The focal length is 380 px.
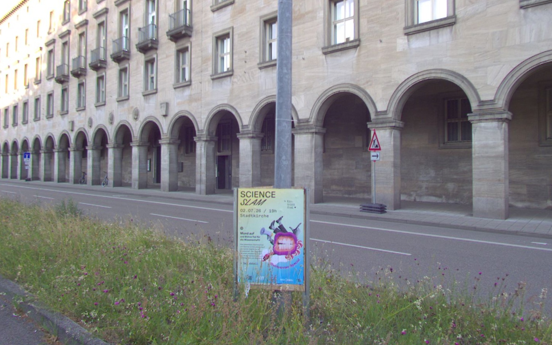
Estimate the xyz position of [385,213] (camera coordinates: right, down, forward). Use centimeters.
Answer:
(387, 141, 1378)

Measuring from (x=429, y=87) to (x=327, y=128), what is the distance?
549 centimetres

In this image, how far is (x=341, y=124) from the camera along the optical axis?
65.1 feet

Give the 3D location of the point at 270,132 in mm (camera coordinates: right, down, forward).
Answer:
(-350, -2373, 23019)

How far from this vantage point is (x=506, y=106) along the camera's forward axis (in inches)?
486

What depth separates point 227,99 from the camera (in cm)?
2035

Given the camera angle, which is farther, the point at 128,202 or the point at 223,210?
the point at 128,202

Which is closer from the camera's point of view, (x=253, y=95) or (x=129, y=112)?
(x=253, y=95)

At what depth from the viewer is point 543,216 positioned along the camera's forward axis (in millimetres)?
12812

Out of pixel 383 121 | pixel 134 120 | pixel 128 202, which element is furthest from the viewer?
pixel 134 120

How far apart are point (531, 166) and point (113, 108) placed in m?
26.3

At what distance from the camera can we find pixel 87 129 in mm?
31337

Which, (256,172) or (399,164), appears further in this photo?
(256,172)

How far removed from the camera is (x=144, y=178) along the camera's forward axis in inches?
1047

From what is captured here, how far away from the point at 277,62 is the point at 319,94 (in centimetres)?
1343

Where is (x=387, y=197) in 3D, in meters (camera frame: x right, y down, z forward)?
(4.21, 0.94, 14.73)

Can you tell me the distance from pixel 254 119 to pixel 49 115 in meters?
28.6

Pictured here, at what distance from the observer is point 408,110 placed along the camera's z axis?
17.6 m

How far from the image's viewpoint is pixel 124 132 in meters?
28.8

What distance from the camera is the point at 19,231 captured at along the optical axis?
6.81 meters

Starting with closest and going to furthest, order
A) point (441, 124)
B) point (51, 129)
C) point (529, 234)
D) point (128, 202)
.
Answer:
point (529, 234) < point (441, 124) < point (128, 202) < point (51, 129)

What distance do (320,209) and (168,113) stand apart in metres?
13.2

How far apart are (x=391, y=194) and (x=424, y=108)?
4.96m
